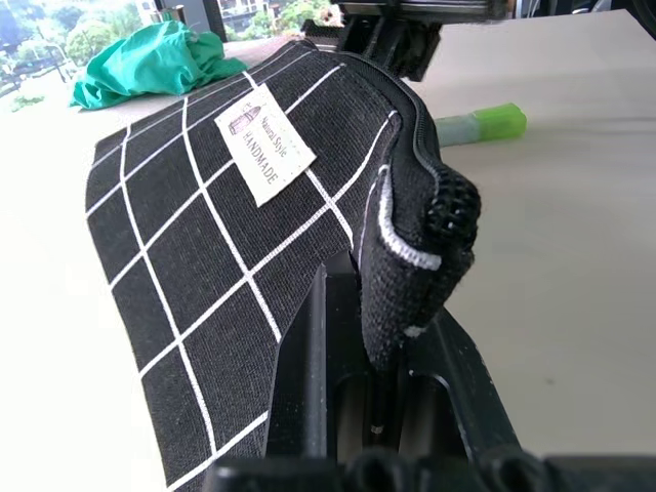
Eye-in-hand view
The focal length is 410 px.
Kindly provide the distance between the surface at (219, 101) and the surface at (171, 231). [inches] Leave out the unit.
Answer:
2.6
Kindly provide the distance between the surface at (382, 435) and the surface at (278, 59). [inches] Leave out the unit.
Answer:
6.5
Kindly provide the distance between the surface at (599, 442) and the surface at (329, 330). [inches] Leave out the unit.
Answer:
4.0
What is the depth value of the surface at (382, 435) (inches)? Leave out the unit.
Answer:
2.6
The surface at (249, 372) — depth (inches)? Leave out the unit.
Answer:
5.0
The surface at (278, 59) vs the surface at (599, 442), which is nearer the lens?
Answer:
surface at (599, 442)
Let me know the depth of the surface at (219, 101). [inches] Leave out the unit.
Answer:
7.3
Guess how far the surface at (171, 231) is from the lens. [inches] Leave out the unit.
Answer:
6.6
